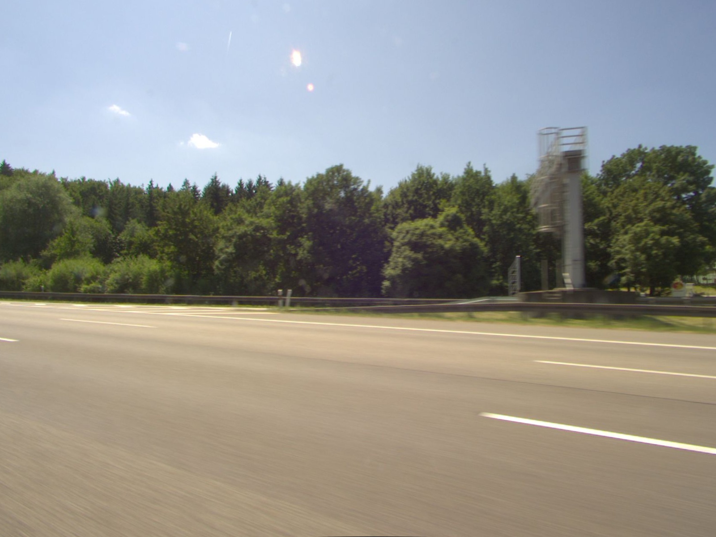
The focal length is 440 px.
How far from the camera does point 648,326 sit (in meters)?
13.7

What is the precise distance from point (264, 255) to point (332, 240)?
6.43m

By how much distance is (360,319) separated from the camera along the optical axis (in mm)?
17499

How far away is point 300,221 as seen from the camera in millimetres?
39878

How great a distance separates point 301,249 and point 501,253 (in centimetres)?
2457

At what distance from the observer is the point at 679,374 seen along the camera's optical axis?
6951 mm

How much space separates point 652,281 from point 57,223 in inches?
2958

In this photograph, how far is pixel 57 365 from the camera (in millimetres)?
7987

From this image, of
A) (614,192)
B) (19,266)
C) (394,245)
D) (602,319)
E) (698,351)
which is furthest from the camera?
(614,192)

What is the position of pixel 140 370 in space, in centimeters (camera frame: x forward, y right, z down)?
(741, -363, 163)

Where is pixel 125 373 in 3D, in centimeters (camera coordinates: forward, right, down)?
(717, -374, 164)

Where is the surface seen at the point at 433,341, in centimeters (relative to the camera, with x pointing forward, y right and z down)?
(1094, 189, 177)

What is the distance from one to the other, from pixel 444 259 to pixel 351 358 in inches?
988

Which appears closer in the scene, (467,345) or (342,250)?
(467,345)

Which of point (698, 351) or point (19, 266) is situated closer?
point (698, 351)

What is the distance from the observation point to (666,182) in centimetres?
5452

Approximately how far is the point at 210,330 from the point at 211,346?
3598 millimetres

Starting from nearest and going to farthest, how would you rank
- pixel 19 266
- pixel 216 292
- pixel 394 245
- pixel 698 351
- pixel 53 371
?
pixel 53 371 → pixel 698 351 → pixel 394 245 → pixel 216 292 → pixel 19 266

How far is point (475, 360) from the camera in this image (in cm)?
824

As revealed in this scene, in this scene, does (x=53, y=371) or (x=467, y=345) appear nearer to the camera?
(x=53, y=371)

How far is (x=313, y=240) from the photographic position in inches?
1439

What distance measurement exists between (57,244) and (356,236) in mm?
39186

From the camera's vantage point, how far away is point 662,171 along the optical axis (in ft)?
178
